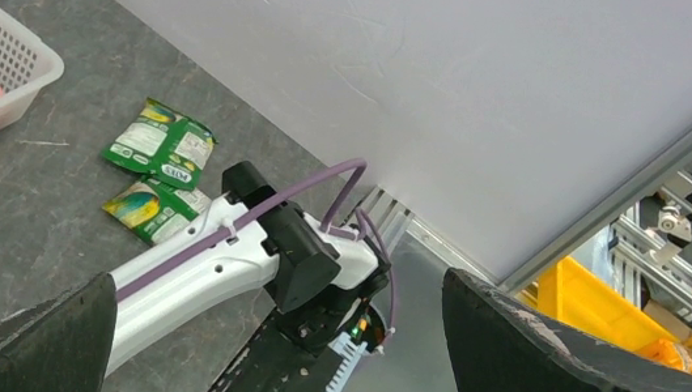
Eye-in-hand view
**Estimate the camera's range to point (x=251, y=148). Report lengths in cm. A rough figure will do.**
95 cm.

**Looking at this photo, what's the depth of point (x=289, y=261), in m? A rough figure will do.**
0.40 m.

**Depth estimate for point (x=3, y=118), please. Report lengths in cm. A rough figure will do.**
67 cm.

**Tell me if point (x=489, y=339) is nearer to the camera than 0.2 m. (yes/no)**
Yes.

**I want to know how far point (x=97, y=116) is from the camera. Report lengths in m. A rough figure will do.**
0.82 m.

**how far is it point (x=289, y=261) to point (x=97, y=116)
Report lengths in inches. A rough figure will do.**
22 in.

